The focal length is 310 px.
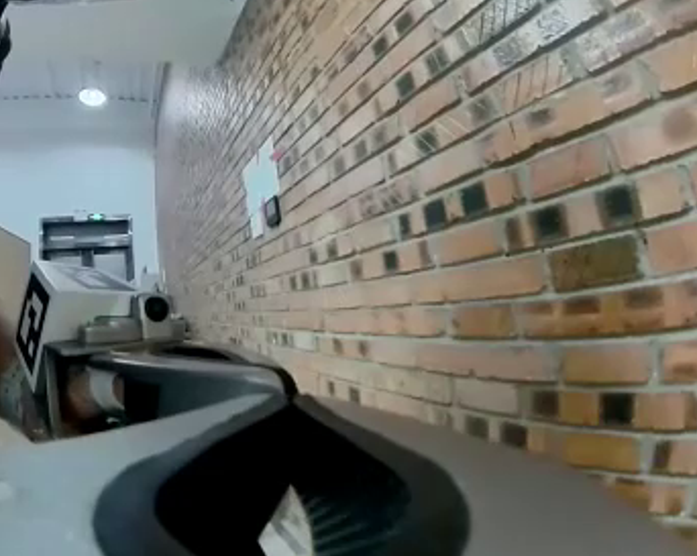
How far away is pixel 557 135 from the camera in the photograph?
34.7cm

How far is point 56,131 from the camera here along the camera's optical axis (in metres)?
3.503

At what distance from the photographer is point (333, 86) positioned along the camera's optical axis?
2.202 ft

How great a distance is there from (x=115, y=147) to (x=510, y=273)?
605.5 centimetres

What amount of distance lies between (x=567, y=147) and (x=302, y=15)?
81.8cm

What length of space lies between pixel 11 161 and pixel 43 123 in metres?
0.921

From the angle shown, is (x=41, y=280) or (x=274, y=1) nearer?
(x=41, y=280)

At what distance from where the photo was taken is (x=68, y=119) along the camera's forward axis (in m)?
3.580

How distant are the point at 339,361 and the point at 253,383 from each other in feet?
2.272

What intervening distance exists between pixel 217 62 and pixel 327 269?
143.8 centimetres

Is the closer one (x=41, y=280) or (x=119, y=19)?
(x=41, y=280)

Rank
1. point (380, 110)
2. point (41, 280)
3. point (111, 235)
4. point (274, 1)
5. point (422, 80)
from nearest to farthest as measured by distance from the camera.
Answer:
point (41, 280) < point (422, 80) < point (380, 110) < point (274, 1) < point (111, 235)

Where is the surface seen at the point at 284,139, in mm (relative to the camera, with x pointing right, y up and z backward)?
(-192, 433, -885)

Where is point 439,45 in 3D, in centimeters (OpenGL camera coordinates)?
(17.0, 38.8, -44.3)

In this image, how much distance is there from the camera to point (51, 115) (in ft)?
11.164

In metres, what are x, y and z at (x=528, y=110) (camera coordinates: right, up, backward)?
(0.255, 0.219, -0.368)

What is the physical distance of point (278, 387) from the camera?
11.9cm

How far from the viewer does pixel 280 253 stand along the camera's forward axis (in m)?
0.990

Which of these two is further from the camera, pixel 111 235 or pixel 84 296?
pixel 111 235

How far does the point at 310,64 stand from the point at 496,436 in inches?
37.01

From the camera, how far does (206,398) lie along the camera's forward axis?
117 millimetres

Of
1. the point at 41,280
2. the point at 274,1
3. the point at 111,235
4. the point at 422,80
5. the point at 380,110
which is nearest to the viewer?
the point at 41,280

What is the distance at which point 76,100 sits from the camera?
359.2cm
